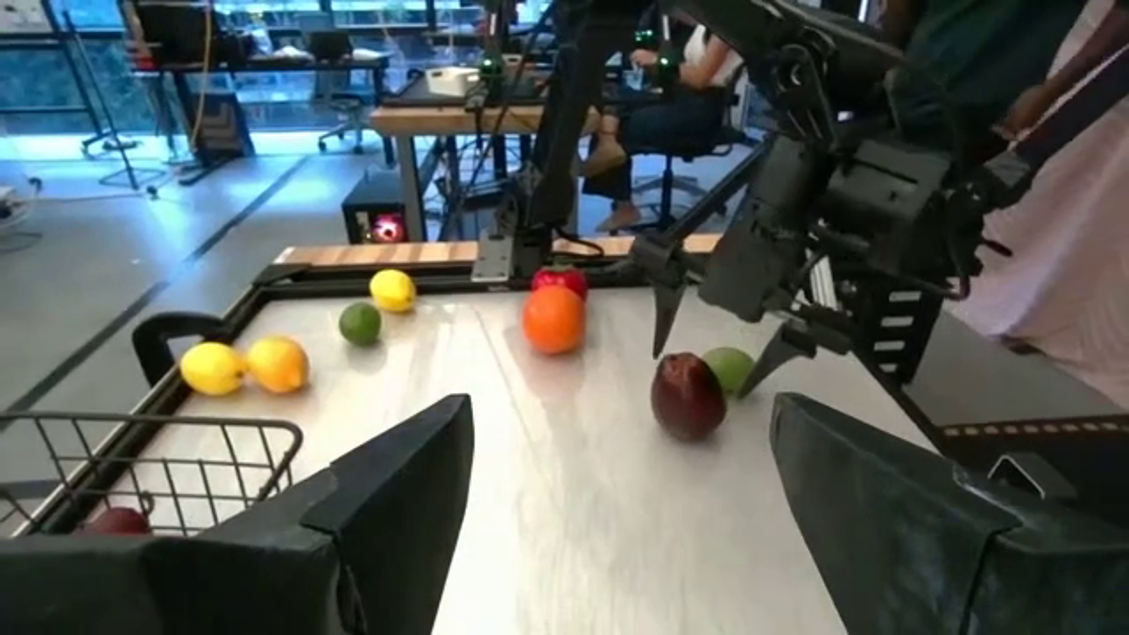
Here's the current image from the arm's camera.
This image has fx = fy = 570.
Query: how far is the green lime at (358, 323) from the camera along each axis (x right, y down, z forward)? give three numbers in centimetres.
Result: -24.0, 0.1, 64.7
